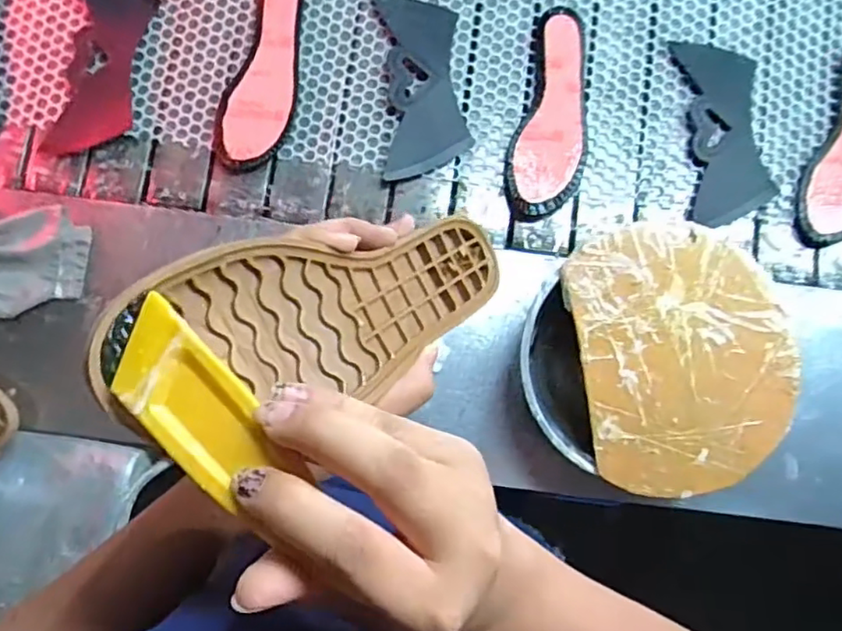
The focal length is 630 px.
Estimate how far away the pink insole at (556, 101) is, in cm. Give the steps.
Edges: (571, 10), (524, 221)
Physical size ≈ 23.6 cm
Apparent size = sqrt((571 - 524)^2 + (221 - 10)^2) = 216 px
Depth = focal length * physical size / apparent size = 630 * 23.6 / 216 = 68.8 cm
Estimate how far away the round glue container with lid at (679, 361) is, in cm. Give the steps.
Edges: (679, 222), (679, 499)
Physical size ≈ 26.0 cm
Apparent size = 499 - 222 = 277 px
Depth = focal length * physical size / apparent size = 630 * 26.0 / 277 = 59.1 cm
